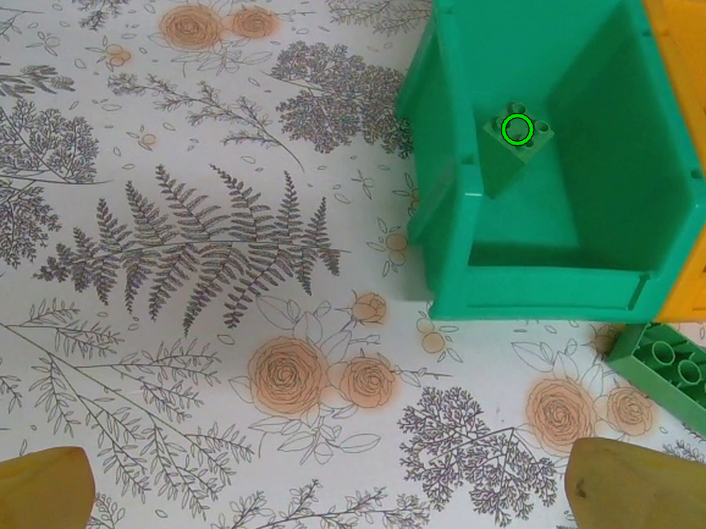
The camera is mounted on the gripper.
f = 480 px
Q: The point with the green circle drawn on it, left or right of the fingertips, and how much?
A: right by 4.3 inches
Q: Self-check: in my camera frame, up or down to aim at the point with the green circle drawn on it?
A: up
